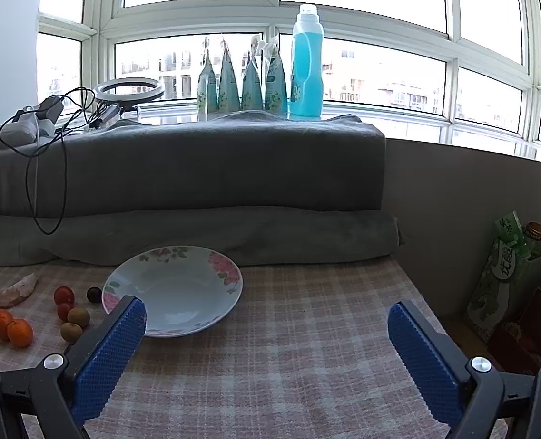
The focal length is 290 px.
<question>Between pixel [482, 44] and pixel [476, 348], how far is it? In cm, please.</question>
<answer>146.3</answer>
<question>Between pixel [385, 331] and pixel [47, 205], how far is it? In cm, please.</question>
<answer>57.4</answer>
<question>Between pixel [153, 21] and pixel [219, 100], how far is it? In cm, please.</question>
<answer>57.7</answer>
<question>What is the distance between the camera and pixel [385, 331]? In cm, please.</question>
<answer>31.3</answer>
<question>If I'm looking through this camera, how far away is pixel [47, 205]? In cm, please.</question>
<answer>42.0</answer>
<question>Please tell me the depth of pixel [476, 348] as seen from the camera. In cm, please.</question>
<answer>53.0</answer>
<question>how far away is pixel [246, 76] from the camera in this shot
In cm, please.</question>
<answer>74.3</answer>
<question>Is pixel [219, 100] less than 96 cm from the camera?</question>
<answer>yes</answer>
